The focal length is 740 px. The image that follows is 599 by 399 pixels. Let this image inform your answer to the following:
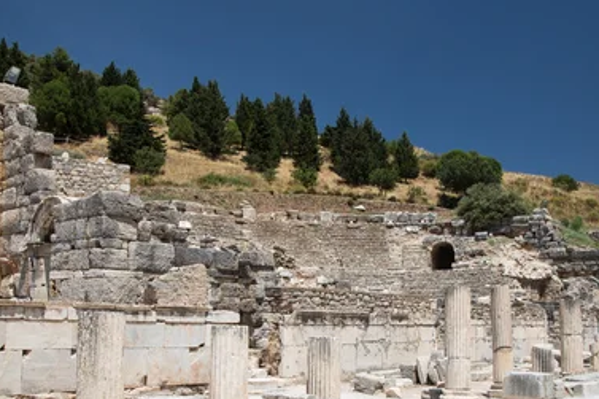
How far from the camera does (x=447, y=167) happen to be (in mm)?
60713

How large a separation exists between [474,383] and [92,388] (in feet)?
40.7

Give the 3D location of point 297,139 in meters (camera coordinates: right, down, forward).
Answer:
(-0.13, -5.09, 63.45)

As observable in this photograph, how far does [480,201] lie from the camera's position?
3974 cm

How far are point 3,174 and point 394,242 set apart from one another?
1129 inches

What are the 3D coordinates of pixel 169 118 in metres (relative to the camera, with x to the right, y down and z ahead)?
(-11.42, -7.08, 65.76)

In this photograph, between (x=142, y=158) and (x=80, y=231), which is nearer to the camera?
(x=80, y=231)

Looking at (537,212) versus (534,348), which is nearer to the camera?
(534,348)

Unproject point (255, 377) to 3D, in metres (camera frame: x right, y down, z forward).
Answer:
(-0.92, 3.67, 15.20)

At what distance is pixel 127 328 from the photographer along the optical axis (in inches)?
411

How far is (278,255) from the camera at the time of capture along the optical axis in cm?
3447

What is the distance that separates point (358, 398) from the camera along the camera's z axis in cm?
1434

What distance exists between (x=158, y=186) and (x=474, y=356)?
83.4 ft

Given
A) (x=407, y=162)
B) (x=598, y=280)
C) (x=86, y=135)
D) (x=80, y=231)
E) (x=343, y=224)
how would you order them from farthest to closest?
1. (x=407, y=162)
2. (x=86, y=135)
3. (x=343, y=224)
4. (x=598, y=280)
5. (x=80, y=231)

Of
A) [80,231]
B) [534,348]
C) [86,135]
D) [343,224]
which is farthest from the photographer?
[86,135]

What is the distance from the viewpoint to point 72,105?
53818 mm

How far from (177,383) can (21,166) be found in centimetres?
587

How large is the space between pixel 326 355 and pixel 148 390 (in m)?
2.61

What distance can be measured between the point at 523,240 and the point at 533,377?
23.3 metres

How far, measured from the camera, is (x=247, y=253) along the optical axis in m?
15.5

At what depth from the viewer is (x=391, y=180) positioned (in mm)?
57933

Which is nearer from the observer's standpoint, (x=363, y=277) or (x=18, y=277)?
(x=18, y=277)

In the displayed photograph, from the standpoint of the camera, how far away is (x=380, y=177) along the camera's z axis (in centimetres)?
5810
